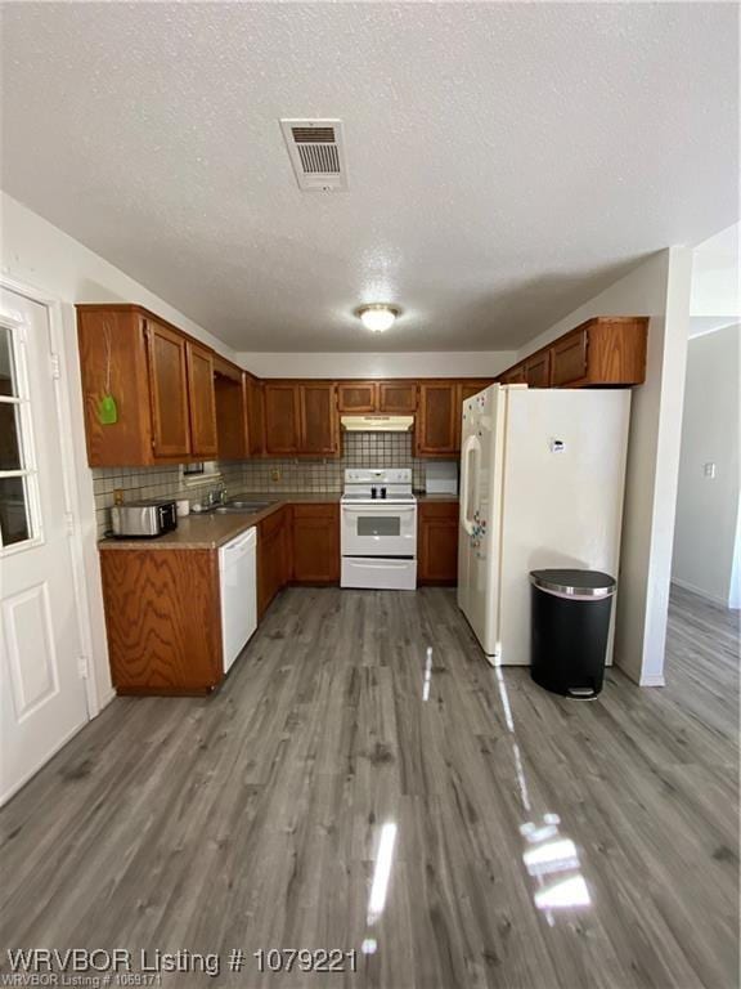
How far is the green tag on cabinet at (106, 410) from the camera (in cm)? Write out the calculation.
Endpoints: (106, 394), (109, 426)
Physical size ≈ 16.8 cm
Size in pixels = √((109 − 106)² + (426 − 394)²) = 32 px
Focal length ≈ 390 px
Distance = focal length × physical size / size in pixels = 390 × 16.8 / 32 = 204.8 cm
